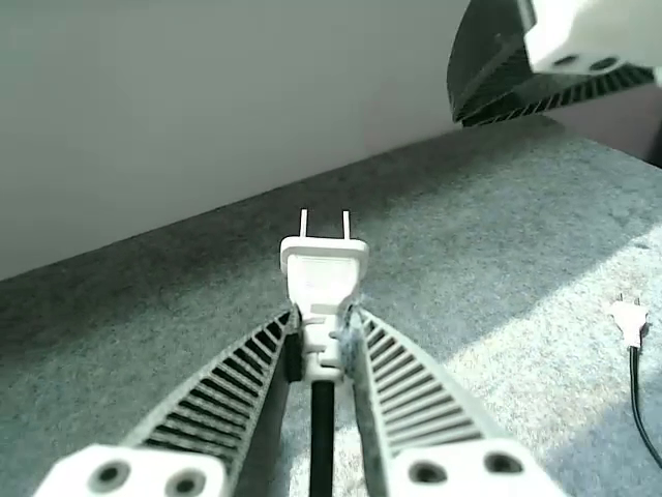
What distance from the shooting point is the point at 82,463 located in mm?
72

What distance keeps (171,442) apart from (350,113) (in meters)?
0.477

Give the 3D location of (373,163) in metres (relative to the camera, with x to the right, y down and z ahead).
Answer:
(0.051, -0.103, 0.564)

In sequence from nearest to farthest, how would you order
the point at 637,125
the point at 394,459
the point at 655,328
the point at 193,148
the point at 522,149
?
the point at 394,459, the point at 655,328, the point at 193,148, the point at 522,149, the point at 637,125

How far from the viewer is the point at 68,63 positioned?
343 mm

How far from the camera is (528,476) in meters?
0.071

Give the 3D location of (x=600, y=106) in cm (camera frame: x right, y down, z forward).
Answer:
(46.8, -24.7, 81.6)

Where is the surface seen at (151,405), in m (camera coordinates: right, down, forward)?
(-0.118, 0.103, 0.308)

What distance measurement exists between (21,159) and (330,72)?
0.286 metres

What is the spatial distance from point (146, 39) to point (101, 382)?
25.7 cm

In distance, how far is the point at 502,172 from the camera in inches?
21.57

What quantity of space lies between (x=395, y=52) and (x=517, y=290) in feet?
0.940

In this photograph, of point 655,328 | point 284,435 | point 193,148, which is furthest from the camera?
point 193,148

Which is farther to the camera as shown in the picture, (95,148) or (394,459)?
(95,148)

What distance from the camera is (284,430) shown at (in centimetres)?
29.6

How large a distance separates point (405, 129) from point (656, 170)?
0.976ft

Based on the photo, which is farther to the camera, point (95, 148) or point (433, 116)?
point (433, 116)

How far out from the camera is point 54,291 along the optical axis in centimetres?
39.0

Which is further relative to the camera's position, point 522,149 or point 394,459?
point 522,149

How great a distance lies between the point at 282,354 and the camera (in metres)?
0.116

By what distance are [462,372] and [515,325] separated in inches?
2.60

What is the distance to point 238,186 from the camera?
489 mm

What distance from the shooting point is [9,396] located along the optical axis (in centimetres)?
31.3
